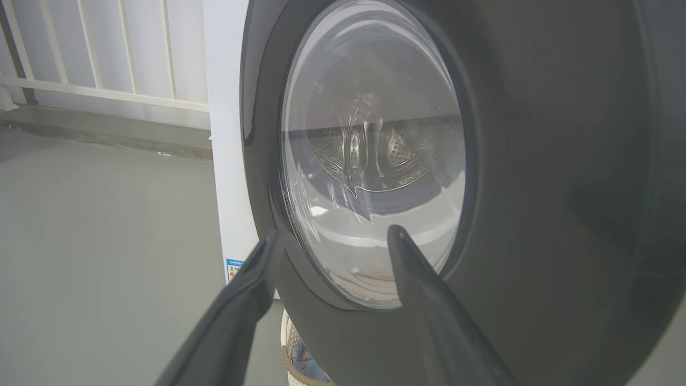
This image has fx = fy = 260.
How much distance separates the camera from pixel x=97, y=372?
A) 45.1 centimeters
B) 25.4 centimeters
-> A)
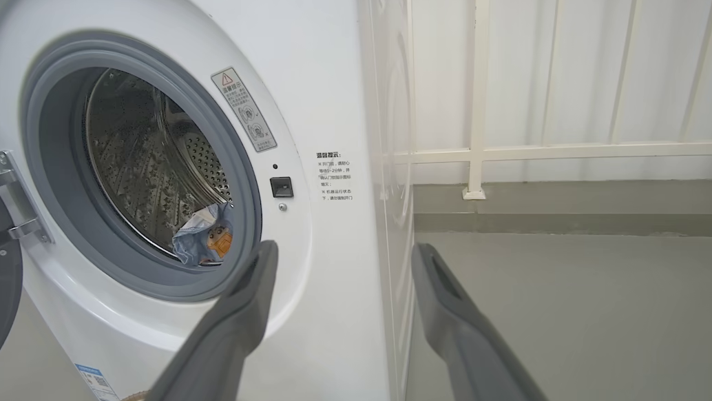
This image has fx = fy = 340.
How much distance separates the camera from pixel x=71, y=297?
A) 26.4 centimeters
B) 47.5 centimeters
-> B)
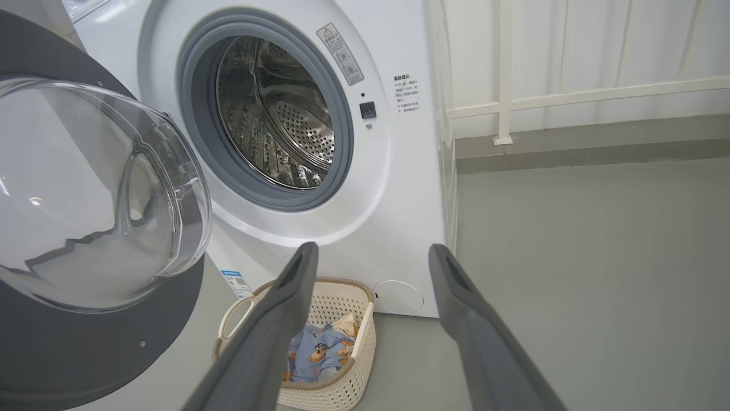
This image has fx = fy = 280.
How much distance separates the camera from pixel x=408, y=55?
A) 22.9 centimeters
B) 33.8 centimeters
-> B)
